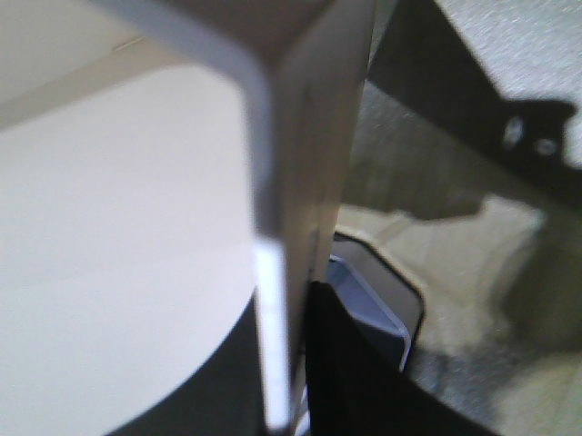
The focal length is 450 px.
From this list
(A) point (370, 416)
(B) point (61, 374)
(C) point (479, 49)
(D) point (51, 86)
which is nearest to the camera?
(A) point (370, 416)

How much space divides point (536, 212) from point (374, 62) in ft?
1.071

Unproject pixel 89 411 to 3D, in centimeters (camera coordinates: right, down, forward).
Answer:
(-9.7, 10.0, 21.8)

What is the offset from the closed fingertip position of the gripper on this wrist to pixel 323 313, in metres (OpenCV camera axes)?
(0.007, -0.006, -0.024)

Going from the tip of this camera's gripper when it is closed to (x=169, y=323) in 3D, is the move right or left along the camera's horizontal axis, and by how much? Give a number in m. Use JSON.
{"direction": "left", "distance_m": 0.066}

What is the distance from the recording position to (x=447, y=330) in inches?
29.87

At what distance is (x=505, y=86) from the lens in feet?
2.106

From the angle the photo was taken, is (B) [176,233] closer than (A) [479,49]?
Yes

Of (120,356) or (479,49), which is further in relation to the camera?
(479,49)

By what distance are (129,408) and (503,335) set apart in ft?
2.148

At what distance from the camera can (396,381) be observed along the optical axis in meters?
0.073

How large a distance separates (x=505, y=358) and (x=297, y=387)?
28.04 inches

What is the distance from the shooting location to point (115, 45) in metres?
0.410

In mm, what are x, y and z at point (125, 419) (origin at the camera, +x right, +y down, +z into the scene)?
(-79, 103, 217)

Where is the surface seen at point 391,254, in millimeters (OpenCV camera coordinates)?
(177, 91, 796)

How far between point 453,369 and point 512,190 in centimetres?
31.2

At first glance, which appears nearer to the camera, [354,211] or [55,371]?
[55,371]

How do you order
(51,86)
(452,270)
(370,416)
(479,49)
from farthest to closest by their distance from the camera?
1. (452,270)
2. (479,49)
3. (51,86)
4. (370,416)

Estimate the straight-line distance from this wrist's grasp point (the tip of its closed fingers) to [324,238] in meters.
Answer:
0.036

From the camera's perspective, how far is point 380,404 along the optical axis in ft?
0.216

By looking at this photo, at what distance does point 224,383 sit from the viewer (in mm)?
71

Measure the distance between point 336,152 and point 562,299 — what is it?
2.188 ft

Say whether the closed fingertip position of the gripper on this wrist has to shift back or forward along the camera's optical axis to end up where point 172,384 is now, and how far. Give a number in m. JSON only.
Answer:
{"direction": "forward", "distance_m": 0.089}

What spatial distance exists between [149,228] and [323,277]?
0.168m

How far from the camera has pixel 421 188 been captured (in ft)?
2.430

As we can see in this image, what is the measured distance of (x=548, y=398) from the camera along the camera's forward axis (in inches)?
27.32

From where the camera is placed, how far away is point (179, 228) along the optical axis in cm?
29.7
